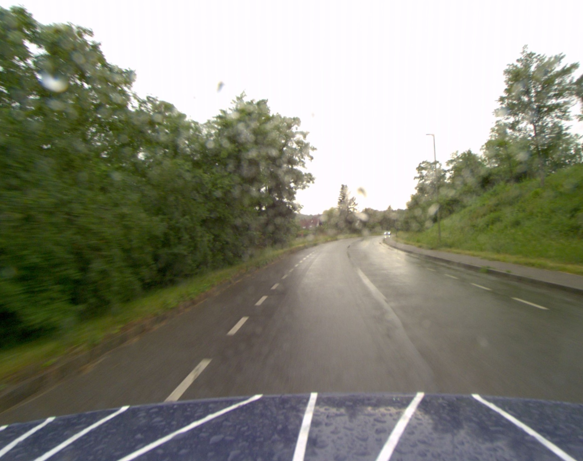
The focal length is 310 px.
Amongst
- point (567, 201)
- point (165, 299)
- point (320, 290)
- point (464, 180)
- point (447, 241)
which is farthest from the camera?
point (464, 180)

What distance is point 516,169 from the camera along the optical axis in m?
26.0

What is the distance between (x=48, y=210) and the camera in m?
5.49

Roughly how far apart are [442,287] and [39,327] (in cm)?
882

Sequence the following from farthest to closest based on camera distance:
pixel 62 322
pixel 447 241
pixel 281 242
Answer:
pixel 281 242 → pixel 447 241 → pixel 62 322

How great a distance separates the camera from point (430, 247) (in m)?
21.9

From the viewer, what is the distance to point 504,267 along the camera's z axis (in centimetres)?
1130

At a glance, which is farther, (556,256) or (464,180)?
(464,180)

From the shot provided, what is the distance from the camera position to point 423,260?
1651 centimetres

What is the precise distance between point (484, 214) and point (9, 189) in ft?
85.0

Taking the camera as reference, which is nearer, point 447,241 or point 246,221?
point 246,221

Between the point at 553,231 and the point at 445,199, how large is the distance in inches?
888

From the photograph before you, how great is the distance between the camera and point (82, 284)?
5.57 meters

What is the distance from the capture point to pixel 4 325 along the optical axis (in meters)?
3.87

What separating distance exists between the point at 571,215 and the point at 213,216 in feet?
51.2

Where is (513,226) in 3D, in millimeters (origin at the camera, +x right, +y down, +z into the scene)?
(12253, -221, 16406)

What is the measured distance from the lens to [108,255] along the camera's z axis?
5.44 meters

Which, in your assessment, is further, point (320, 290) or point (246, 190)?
point (246, 190)

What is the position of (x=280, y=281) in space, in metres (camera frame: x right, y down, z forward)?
(-0.34, 1.78, 10.97)

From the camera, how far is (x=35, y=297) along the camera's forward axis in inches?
214

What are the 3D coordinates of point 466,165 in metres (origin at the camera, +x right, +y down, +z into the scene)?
(24.90, -9.27, 42.99)

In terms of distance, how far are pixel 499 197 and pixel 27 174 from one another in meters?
28.1

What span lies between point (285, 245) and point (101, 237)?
21.0 meters
